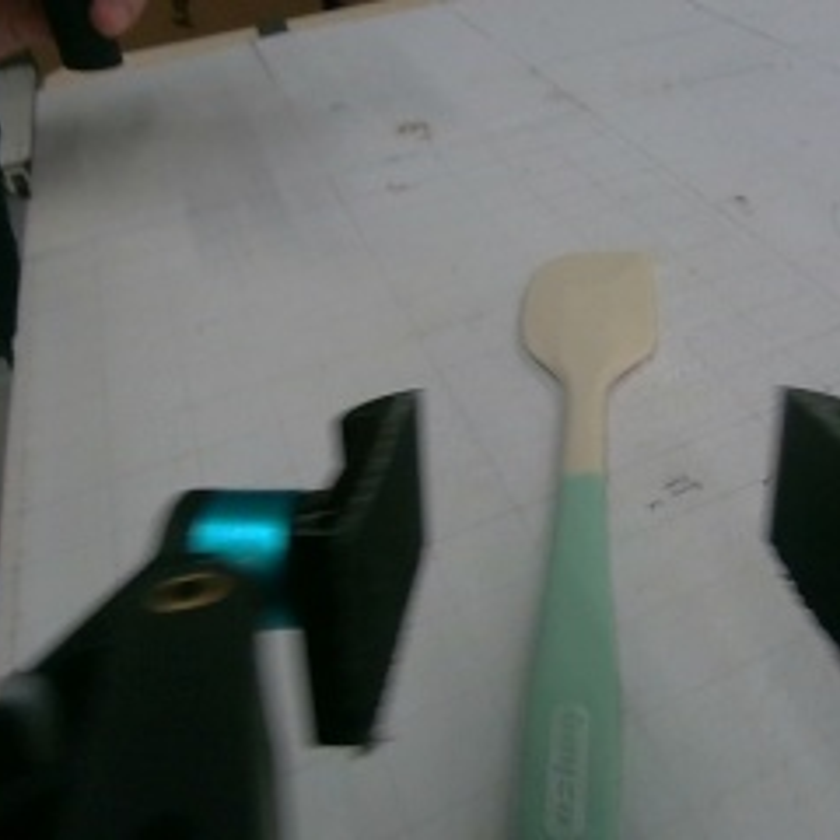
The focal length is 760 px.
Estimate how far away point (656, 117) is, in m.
0.349
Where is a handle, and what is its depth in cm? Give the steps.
Pixel: (568, 736)
Endpoints: (538, 655), (615, 659)
Apparent size = sqrt((615 - 538)^2 + (659 - 655)^2) = 77 px
Actual size ≈ 1.6 cm
Depth = focal length * actual size / apparent size = 760 * 1.6 / 77 = 15.8 cm
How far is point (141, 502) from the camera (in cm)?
19.9
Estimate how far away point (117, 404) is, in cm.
22.8
